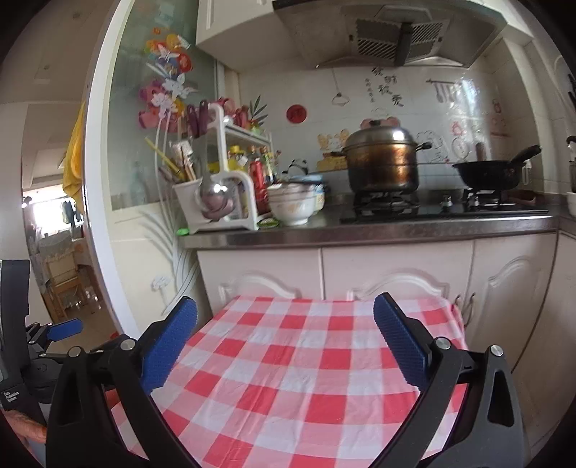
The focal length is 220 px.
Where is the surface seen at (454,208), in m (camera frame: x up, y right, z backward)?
(0.073, 0.478, -0.485)

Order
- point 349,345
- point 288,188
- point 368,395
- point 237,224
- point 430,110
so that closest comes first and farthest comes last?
point 368,395
point 349,345
point 288,188
point 237,224
point 430,110

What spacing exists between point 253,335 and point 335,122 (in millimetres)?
933

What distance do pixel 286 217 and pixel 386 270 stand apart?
287mm

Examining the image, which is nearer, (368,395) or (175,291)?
(368,395)

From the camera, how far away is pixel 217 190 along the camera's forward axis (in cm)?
53.5

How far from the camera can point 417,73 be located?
27.95 inches

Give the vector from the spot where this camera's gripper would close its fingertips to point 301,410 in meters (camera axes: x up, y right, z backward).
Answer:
(-0.223, 0.023, -0.120)

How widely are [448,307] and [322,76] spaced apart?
3.549 ft

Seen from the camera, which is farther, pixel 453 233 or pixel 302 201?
pixel 302 201

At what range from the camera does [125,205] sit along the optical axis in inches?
20.33

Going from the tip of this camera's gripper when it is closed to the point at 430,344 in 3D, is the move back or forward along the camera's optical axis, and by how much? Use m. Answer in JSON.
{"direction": "back", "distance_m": 0.064}

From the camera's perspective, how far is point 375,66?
2.534 ft

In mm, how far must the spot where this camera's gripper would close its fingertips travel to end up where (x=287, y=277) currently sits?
469

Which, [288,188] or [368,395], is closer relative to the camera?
[368,395]

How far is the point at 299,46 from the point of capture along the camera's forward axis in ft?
2.199

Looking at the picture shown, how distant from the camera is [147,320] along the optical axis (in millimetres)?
557

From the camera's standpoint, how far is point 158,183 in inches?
24.70

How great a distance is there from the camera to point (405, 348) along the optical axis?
74mm

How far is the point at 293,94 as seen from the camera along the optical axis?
3.100 ft

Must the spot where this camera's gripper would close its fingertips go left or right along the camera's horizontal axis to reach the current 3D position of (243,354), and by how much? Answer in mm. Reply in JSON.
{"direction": "left", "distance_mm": 84}

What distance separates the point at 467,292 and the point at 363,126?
0.806 meters

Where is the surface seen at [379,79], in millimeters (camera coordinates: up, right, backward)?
(744, 451, -789)

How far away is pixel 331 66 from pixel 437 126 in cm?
58.6

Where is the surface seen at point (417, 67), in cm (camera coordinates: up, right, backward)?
(82.3, 65.1, -69.9)

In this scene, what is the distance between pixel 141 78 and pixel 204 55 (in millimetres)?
450

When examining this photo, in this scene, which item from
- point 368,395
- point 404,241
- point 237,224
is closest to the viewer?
point 368,395
